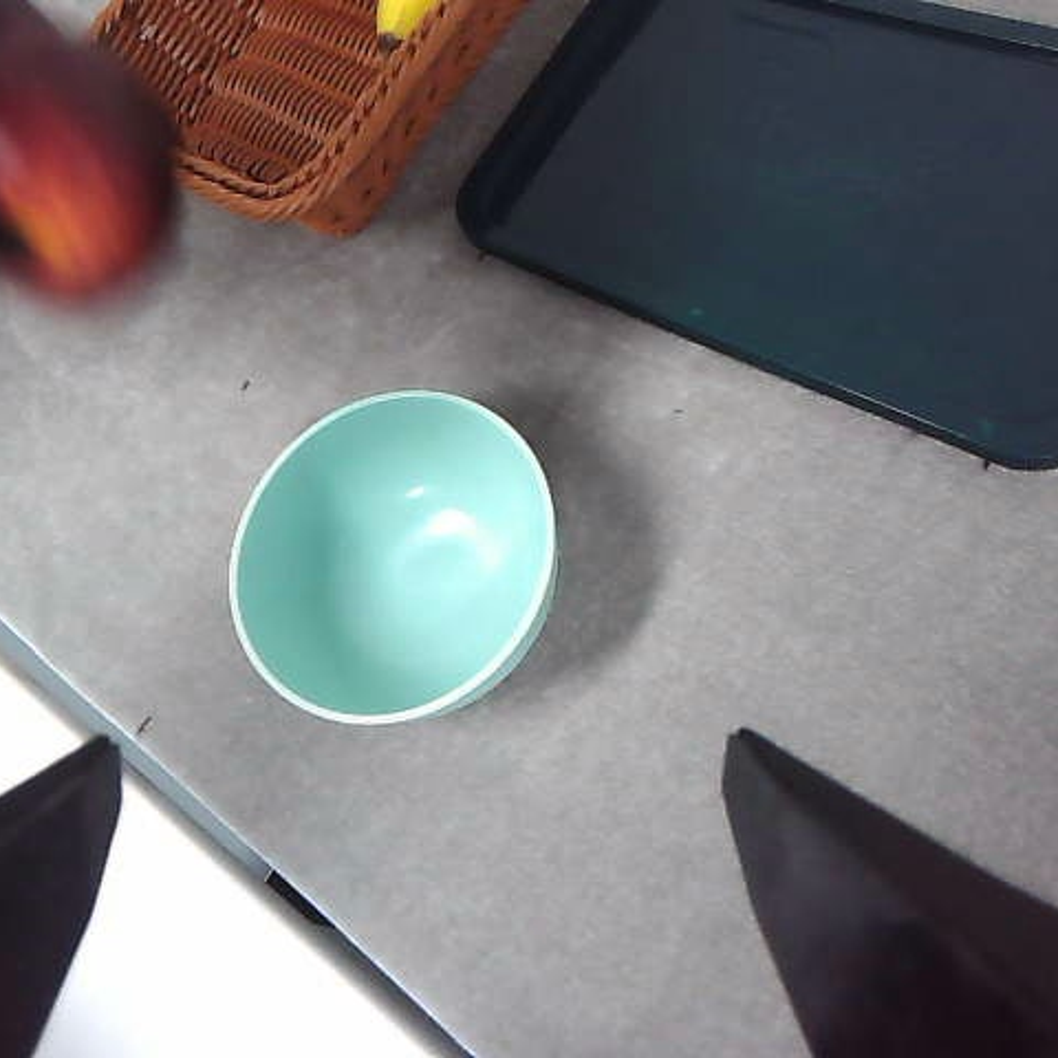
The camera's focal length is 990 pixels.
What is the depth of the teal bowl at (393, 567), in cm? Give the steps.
True size ≈ 12.0 cm
Opposite edges: (393, 393), (393, 721)
Size in pixels = 721 - 393 = 328 px
Distance = focal length * true size / size in pixels = 990 * 12.0 / 328 = 36.2 cm
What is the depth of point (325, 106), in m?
0.49
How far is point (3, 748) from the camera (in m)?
0.43
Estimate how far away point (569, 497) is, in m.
0.38
